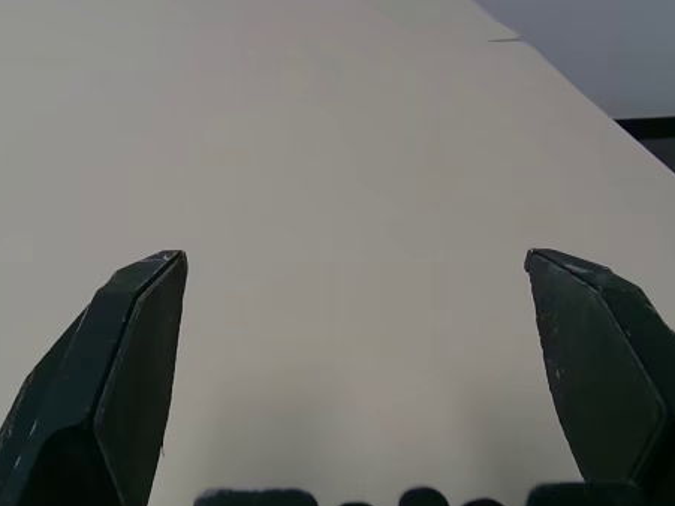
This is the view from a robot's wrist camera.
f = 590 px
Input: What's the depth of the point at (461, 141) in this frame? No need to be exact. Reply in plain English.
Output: Depth: 305 mm.
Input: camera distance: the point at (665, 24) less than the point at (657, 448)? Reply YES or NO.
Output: NO
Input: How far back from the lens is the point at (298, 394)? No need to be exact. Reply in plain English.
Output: That's 184 mm.
